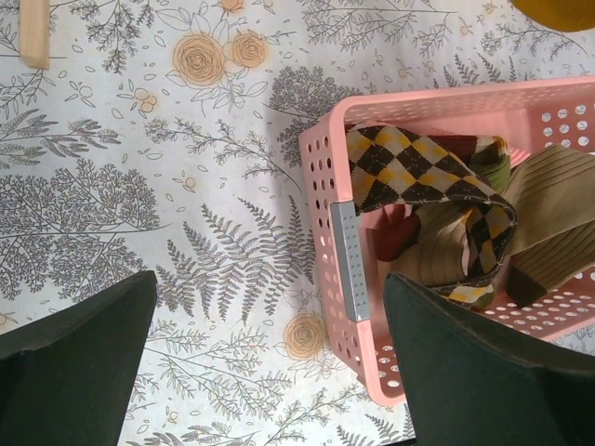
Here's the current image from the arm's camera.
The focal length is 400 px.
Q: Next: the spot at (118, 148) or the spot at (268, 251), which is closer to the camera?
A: the spot at (118, 148)
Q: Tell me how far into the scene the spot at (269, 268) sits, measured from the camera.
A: about 32.7 centimeters
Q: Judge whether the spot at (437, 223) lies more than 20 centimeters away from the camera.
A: yes
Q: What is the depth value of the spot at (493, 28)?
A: about 41.5 centimeters
